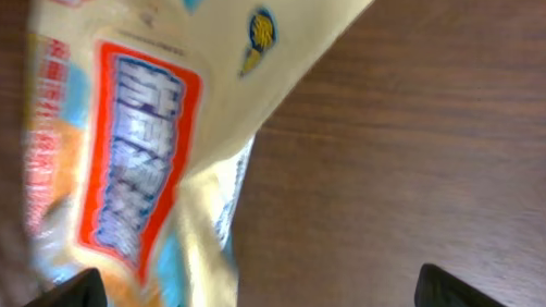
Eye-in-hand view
is point (454, 132) nearer to camera compared to point (400, 271)

yes

Please report the distance between the lens and point (268, 154).

15.9 cm

What depth does the camera see point (120, 39) at?

11.6 cm

Find the distance between point (522, 53) and the camera.

13.0 cm

Does the camera see point (228, 144) from a shorter distance than point (56, 174)?

yes

If I drew a straight line from point (228, 144) to point (400, 271), how long would it be?

10.7 cm

